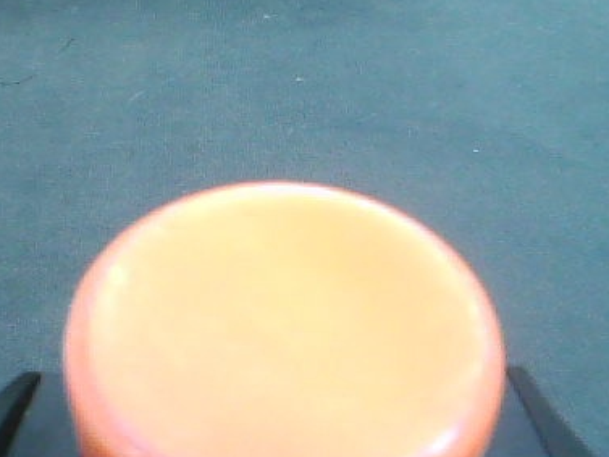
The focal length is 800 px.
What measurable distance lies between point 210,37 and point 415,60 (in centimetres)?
19.5

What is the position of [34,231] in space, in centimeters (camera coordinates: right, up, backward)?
(-19.0, -0.2, -55.5)

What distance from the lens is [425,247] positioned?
0.098m

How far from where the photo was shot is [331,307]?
91 mm

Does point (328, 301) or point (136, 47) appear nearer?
point (328, 301)

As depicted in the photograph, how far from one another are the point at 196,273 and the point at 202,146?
1.802 ft

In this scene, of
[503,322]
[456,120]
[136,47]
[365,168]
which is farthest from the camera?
[136,47]

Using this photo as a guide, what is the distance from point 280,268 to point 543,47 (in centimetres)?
71.9

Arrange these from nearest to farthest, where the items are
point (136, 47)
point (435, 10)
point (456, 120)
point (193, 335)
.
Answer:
point (193, 335) < point (456, 120) < point (136, 47) < point (435, 10)

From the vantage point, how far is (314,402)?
0.266 feet

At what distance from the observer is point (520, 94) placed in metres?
0.697

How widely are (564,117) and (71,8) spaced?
0.482m

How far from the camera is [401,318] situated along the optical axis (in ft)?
0.296

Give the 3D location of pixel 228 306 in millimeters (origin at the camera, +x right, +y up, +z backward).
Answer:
(-9, -9, -90)

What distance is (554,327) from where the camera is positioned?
0.504 meters

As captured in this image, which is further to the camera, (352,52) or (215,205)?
(352,52)

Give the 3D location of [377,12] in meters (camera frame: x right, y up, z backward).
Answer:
(0.073, 0.217, -0.799)

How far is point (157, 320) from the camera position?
8.7cm

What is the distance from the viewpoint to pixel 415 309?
91 millimetres

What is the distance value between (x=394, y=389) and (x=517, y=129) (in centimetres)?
60.8

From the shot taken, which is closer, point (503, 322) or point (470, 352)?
point (470, 352)

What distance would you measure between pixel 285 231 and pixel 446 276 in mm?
20

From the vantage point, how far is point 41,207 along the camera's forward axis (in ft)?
1.884
